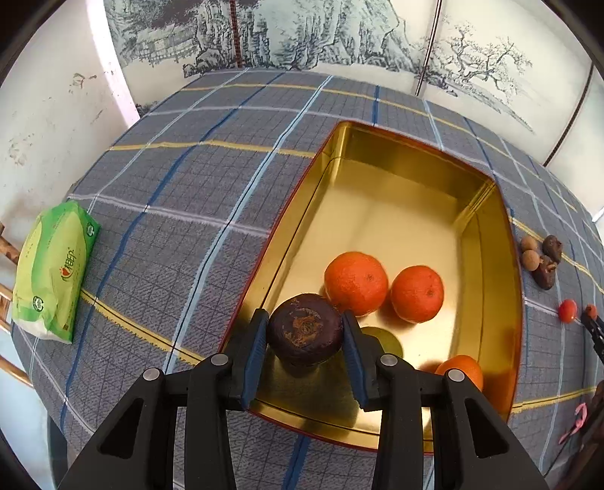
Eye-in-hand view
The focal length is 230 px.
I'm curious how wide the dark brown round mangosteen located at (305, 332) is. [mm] 37
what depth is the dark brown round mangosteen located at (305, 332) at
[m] 0.104
